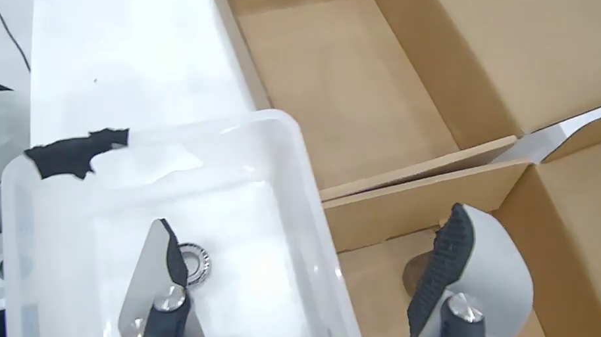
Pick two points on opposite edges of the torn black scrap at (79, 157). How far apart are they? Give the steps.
Real size ≈ 6.3 cm
Edges: (36, 168), (126, 146)
Size in the image = √((126 - 36)² + (168 - 146)²) = 93 px
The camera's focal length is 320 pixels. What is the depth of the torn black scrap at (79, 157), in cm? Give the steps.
Distance = focal length · real size / size in the image = 320 · 6.3 / 93 = 21.7 cm
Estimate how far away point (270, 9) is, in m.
0.37
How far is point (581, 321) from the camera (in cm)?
24.9
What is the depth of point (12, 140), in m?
0.43
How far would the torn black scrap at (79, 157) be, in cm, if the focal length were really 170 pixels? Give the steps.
Distance = focal length · real size / size in the image = 170 · 6.3 / 93 = 11.5 cm
